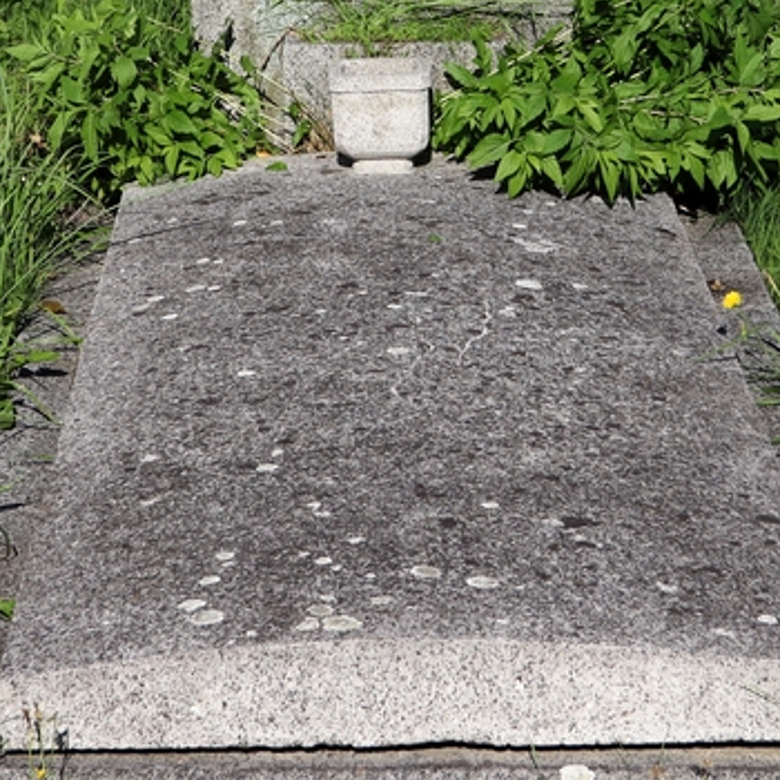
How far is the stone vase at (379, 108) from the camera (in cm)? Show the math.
Opposite edges: (378, 57), (378, 172)
True size ≈ 25.0 cm
Size in the image = 172 - 57 = 115 px
Focal length ≈ 2390 px
Distance from the camera = focal length · true size / size in the image = 2390 · 25.0 / 115 = 519.6 cm
